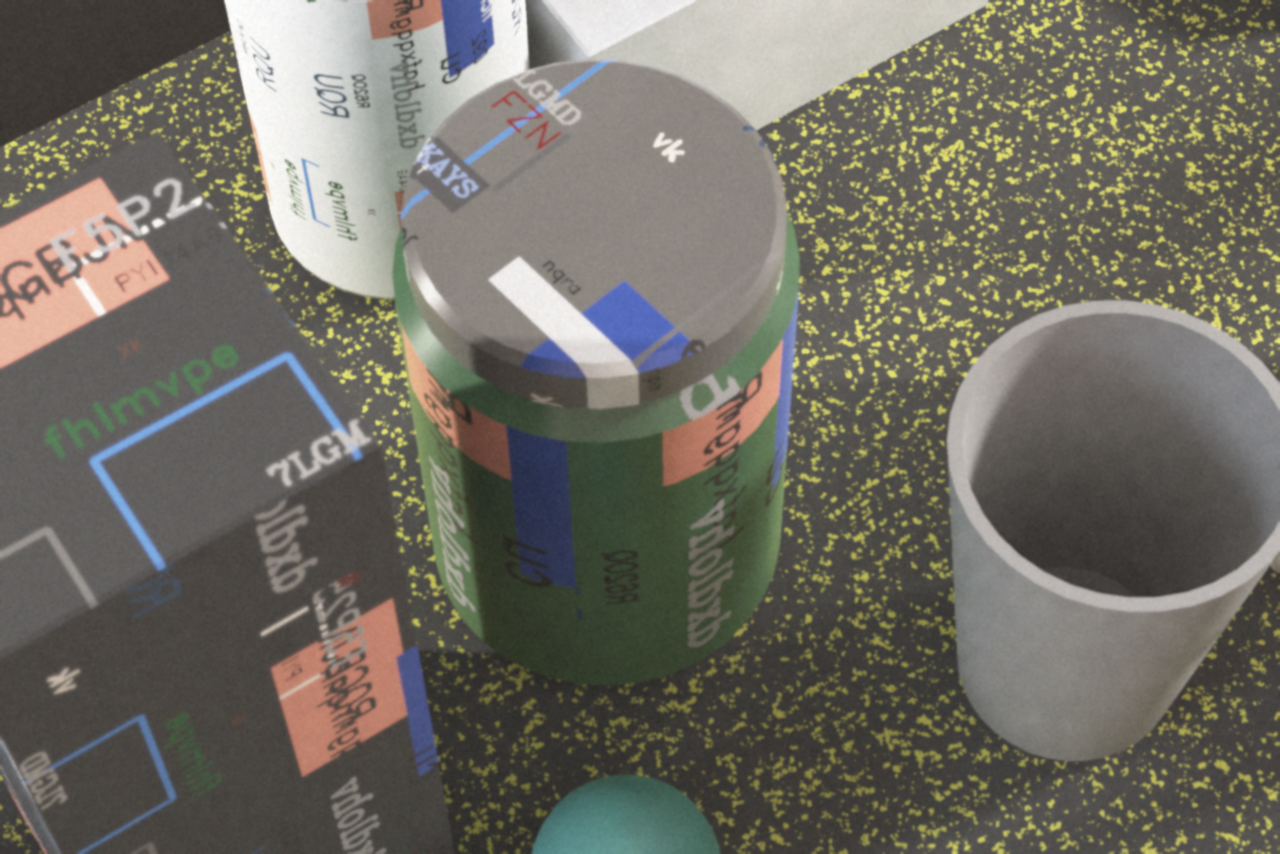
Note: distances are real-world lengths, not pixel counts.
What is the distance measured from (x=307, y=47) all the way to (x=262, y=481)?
0.187m

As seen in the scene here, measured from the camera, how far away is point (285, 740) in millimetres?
484

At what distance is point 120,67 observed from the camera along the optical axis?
1268 mm

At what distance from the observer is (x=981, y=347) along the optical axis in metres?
0.663

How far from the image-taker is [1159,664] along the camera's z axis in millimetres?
553

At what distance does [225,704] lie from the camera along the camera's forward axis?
1.511 feet

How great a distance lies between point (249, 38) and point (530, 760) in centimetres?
16.9

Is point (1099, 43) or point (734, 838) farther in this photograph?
point (1099, 43)

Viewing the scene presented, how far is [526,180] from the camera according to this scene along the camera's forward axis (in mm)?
525

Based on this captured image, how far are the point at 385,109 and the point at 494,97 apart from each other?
72mm

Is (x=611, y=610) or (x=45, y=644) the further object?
(x=611, y=610)

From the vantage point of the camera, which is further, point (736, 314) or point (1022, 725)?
point (1022, 725)

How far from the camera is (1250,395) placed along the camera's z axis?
21.74 inches

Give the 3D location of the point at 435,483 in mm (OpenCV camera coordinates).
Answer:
(-42, 12, 574)

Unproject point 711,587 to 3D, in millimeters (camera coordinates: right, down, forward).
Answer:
(15, 34, 588)

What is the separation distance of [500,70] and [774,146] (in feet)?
0.337

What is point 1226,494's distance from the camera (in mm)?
574
